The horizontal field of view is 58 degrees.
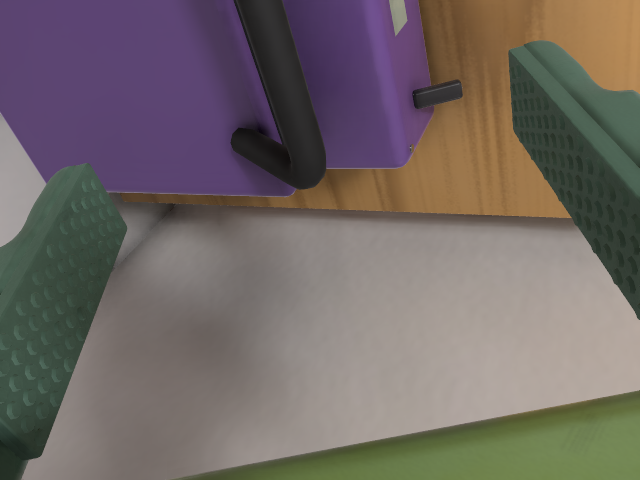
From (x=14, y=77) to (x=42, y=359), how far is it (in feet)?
0.847

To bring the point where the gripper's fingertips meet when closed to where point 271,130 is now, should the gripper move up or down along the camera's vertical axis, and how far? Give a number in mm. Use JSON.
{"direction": "up", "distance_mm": 28}

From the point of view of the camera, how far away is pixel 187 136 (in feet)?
0.944

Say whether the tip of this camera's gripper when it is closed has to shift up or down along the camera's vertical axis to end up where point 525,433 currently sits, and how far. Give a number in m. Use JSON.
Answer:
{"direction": "down", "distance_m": 0.039}

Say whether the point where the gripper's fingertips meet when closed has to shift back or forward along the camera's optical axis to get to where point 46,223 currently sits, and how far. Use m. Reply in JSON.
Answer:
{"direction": "back", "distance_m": 0.020}

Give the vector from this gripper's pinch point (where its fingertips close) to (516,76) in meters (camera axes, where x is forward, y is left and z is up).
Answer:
(-0.017, -0.048, 0.013)

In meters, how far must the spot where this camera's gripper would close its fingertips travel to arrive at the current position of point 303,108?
0.061

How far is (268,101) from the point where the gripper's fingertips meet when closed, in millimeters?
125

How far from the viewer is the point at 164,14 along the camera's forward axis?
0.245m

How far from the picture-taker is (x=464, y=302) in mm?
408

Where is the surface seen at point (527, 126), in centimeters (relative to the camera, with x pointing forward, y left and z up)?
(12.9, -4.7, 2.6)

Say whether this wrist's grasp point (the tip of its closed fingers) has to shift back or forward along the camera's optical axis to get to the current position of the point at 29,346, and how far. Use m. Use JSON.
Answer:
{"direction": "back", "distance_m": 0.039}

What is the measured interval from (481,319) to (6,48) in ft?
1.077

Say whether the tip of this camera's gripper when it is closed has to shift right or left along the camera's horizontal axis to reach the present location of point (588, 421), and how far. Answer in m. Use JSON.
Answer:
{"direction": "right", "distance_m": 0.026}

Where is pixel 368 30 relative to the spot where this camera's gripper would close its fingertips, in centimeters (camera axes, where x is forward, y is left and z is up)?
(11.9, -2.7, 7.3)

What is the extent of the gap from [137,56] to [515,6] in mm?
193

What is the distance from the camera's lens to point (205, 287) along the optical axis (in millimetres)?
501

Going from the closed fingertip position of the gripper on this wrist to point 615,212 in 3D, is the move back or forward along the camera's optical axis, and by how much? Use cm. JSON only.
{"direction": "back", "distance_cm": 5.3}

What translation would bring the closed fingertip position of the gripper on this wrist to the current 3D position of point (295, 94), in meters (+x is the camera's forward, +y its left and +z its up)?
(0.053, 0.004, 0.027)

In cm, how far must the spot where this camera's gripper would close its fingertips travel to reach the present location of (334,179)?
28.1
